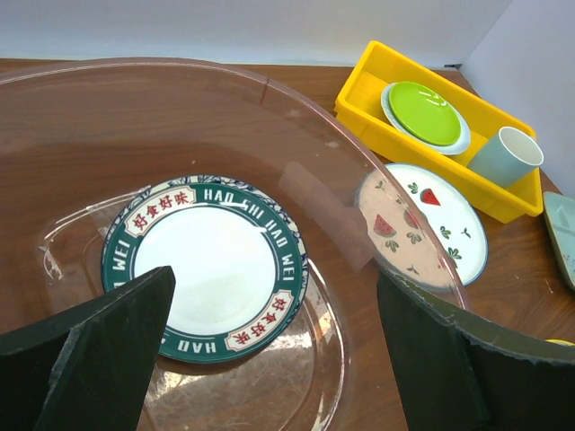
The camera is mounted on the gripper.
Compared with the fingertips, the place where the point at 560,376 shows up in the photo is lower.
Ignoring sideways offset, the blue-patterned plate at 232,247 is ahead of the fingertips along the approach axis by 0.164 m.
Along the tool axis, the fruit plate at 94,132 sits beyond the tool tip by 0.225 m.
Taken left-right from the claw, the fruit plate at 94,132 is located 0.194 m left.
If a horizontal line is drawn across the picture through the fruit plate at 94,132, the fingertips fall below it.
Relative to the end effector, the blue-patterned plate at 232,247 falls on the left.
